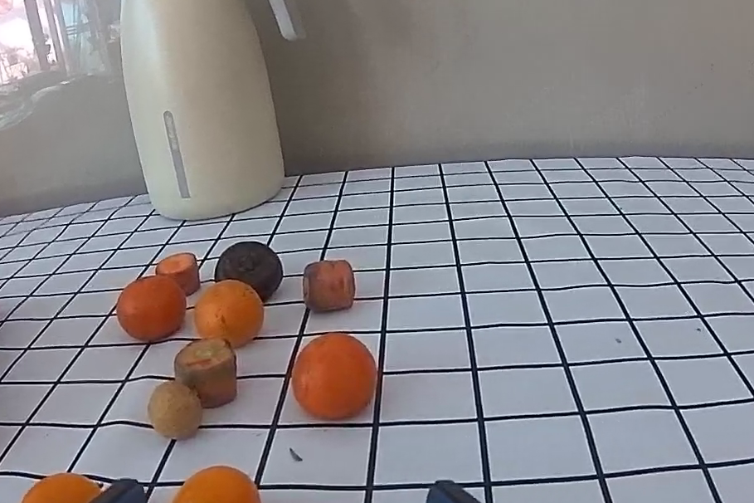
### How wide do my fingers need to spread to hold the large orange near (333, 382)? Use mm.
Probably around 37 millimetres.

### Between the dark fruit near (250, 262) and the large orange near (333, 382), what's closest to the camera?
The nearer one is the large orange.

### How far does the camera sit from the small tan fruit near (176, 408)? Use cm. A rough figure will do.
About 27 centimetres from the camera.

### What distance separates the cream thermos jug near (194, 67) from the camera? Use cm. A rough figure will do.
Roughly 48 centimetres.

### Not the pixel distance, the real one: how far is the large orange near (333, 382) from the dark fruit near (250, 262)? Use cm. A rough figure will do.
The distance is about 14 centimetres.

